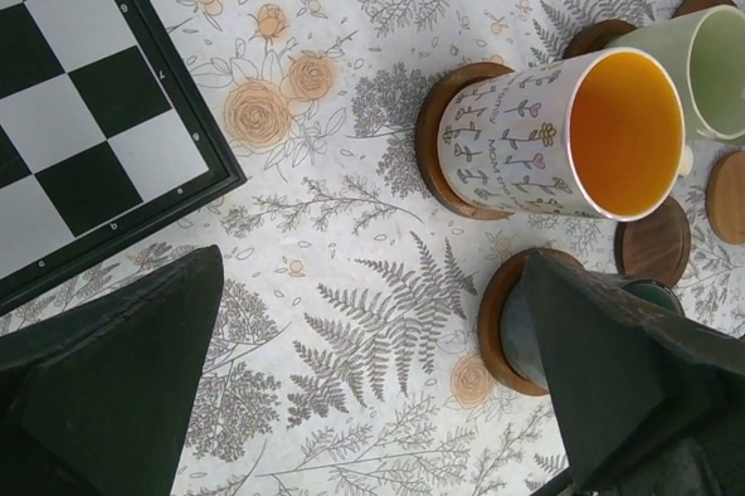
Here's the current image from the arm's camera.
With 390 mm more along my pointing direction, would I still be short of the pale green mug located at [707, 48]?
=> No.
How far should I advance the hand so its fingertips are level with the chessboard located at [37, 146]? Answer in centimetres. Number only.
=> 9.8
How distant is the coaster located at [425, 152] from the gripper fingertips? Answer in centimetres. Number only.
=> 21.3
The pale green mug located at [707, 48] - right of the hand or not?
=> Yes.
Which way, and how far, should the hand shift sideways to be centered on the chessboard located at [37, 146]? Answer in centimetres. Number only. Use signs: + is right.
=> -15.9
